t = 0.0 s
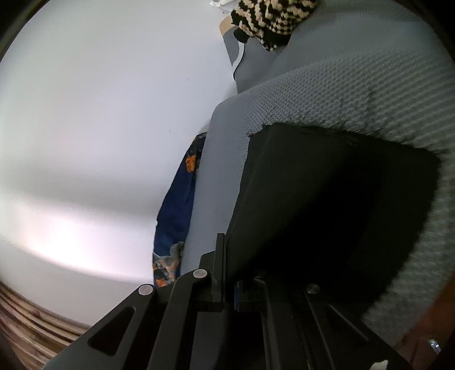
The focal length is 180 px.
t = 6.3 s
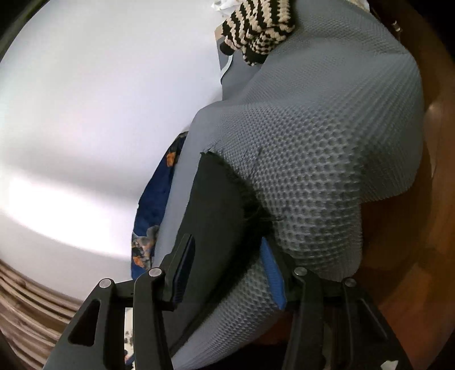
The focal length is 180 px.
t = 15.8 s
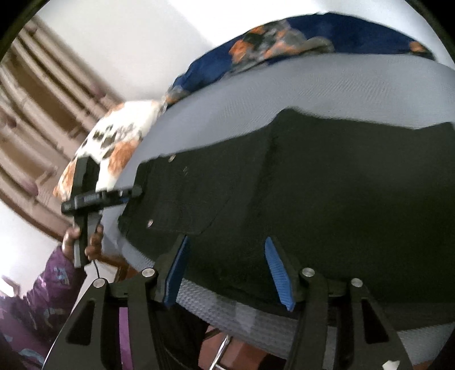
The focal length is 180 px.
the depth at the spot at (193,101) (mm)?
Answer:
531 mm.
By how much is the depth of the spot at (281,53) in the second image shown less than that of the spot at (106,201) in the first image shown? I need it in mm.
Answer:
337 mm.
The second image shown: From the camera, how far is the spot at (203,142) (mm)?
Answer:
337 mm.
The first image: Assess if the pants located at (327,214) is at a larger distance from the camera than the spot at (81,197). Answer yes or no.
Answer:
No.
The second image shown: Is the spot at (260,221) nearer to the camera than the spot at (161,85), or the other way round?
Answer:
The spot at (260,221).
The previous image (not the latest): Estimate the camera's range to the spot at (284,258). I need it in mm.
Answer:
92 mm.
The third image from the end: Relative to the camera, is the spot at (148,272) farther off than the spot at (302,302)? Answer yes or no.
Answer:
Yes.
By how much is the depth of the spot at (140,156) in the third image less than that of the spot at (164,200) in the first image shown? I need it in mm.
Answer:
96 mm.
